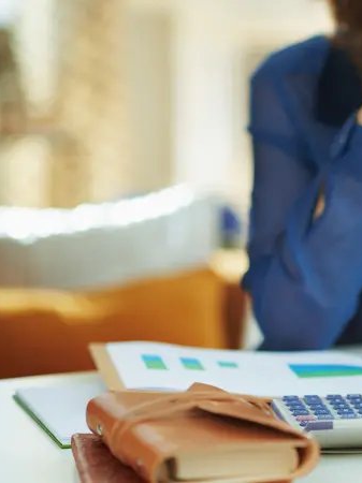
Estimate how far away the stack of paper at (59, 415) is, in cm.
196.8
